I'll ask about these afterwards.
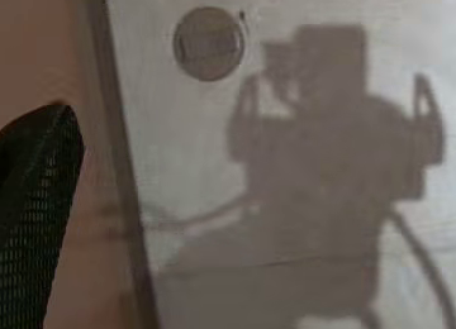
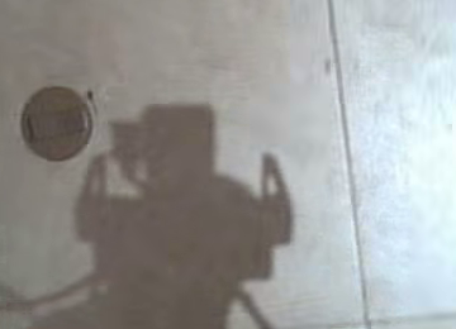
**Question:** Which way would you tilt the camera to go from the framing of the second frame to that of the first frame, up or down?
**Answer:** down

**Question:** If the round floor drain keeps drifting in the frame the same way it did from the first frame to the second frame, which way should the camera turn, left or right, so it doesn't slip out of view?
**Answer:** left

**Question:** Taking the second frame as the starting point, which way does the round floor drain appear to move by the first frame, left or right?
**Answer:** right

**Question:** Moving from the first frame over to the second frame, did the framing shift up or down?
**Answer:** up

